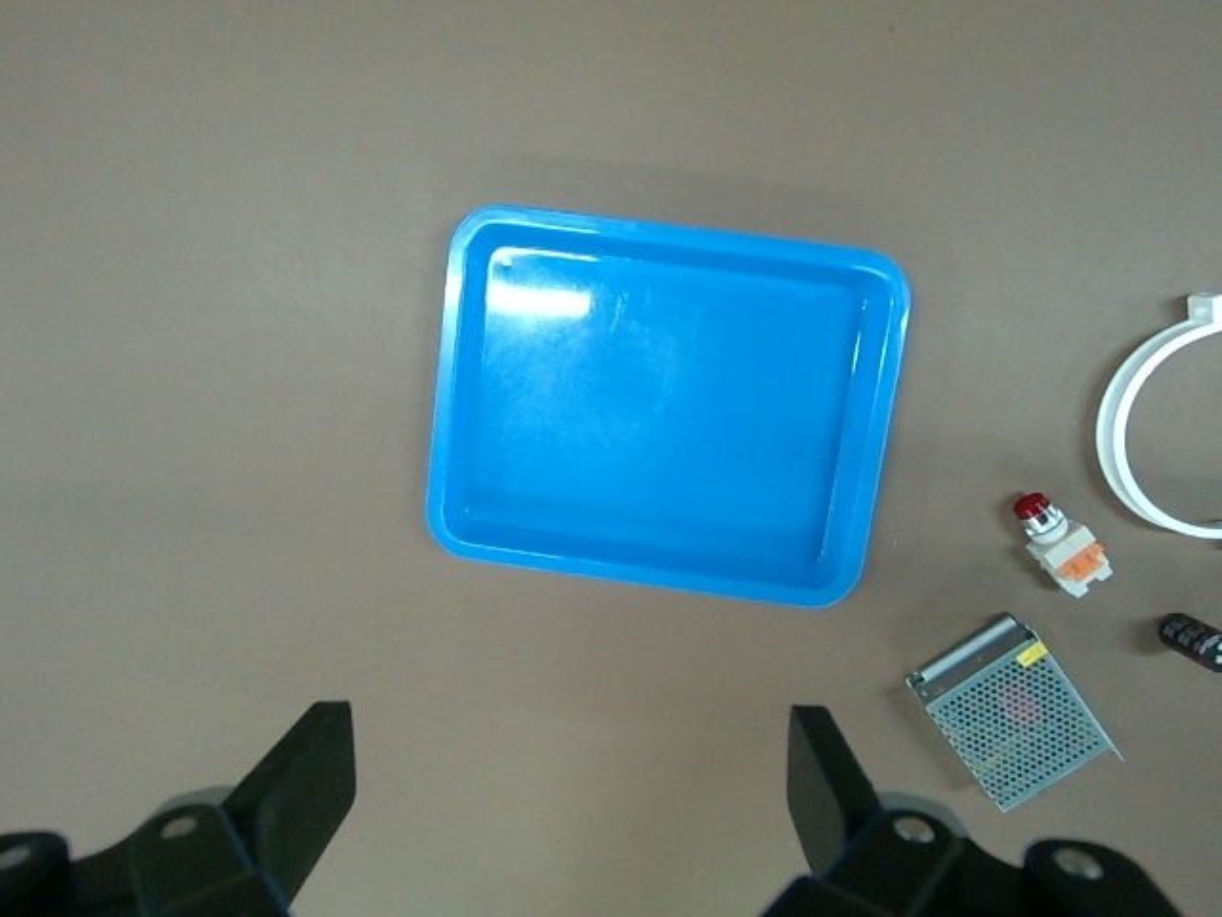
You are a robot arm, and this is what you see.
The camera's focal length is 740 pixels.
* **the blue tray seen at (x=663, y=396) real width:** 13 inches
* **the blue tray seen at (x=663, y=396) range from camera:** 22 inches
